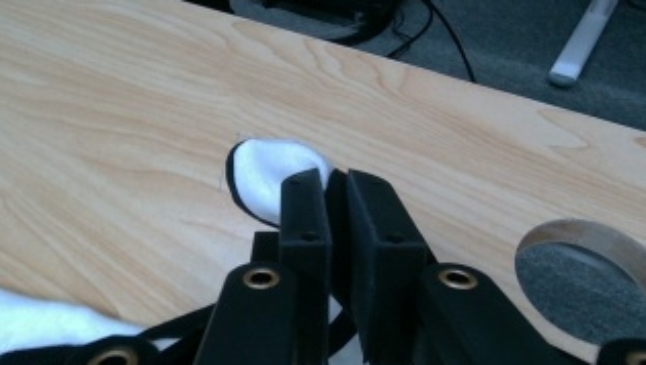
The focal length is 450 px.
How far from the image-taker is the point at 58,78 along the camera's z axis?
10.65 inches

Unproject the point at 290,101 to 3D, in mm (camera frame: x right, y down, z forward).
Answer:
(-18, -44, 239)

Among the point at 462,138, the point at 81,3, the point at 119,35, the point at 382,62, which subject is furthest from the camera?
the point at 81,3

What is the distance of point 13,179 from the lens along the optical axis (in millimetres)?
216

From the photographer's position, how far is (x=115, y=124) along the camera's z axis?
238mm

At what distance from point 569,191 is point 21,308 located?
0.717 ft

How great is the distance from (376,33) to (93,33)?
4.282 ft

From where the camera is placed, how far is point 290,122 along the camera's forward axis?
229mm

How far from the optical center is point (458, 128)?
0.713 ft

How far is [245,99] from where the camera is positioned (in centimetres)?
24.4

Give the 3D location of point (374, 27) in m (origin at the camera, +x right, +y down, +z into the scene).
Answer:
(0.170, -0.523, 1.514)

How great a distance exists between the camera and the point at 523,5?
1543mm

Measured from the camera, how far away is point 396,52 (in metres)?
1.43

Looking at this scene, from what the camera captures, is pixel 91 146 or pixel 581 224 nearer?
pixel 581 224

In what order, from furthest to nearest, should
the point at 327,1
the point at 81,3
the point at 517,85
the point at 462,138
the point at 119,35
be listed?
the point at 327,1
the point at 517,85
the point at 81,3
the point at 119,35
the point at 462,138

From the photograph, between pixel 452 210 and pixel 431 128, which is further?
pixel 431 128

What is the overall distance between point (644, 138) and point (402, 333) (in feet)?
0.61

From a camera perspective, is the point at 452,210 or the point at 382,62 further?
the point at 382,62

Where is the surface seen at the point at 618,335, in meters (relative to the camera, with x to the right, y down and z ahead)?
(0.096, 0.050, 0.153)

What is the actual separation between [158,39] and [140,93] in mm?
56

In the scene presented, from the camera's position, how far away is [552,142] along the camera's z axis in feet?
0.68

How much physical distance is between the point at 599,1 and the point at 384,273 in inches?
65.38

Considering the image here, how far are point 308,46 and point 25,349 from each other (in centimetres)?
21.1
